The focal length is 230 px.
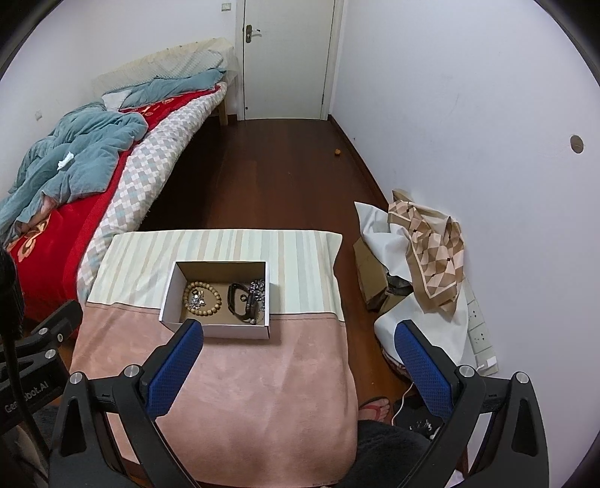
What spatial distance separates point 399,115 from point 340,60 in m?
1.261

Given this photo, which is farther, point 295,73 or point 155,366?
point 295,73

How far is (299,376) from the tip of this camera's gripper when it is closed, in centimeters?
28.1

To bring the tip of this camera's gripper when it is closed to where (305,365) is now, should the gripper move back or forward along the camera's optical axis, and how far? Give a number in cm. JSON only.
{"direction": "forward", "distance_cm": 23.6}

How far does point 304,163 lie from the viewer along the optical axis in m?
1.570

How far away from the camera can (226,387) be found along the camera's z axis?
328 mm

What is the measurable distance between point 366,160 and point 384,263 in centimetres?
95.9

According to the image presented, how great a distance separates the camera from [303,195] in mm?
1353

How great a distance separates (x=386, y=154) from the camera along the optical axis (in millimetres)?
1172

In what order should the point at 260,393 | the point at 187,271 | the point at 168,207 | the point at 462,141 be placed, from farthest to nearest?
the point at 168,207 > the point at 462,141 > the point at 187,271 > the point at 260,393

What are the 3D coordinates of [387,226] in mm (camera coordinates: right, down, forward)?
(378, -123, 929)

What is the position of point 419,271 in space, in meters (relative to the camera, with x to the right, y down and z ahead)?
(0.437, 0.061, 0.754)

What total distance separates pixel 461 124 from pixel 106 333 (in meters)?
1.184

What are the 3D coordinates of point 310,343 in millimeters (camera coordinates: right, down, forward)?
(21, 157, 391)

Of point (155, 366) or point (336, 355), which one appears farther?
point (336, 355)

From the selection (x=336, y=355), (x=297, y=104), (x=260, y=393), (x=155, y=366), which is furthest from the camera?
(x=297, y=104)

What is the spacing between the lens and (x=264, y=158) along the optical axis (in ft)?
5.213

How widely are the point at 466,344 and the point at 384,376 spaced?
1.097ft

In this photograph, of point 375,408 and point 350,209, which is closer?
point 375,408

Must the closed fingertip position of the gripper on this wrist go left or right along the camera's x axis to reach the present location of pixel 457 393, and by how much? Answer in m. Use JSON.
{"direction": "right", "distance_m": 0.056}

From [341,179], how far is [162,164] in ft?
3.688

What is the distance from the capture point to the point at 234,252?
0.500 meters

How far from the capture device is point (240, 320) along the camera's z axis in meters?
0.405

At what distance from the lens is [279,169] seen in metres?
1.506

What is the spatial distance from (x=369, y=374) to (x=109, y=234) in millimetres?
977

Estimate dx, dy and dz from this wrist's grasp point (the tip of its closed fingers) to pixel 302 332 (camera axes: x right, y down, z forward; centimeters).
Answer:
(0.6, 10.3, 27.4)

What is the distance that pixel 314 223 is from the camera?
3.986 feet
